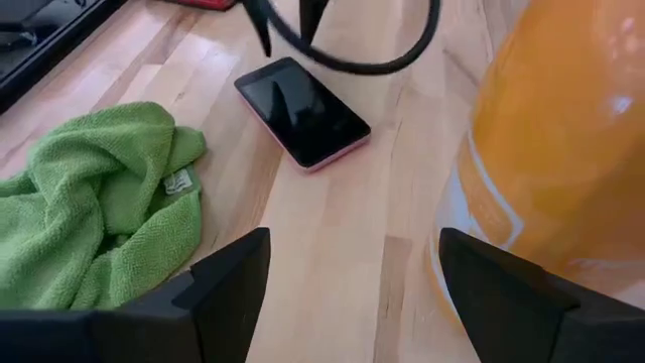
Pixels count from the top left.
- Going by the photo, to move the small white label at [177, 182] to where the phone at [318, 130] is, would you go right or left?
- Right
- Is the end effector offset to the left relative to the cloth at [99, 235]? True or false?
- False
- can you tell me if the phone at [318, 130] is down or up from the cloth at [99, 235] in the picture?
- Up
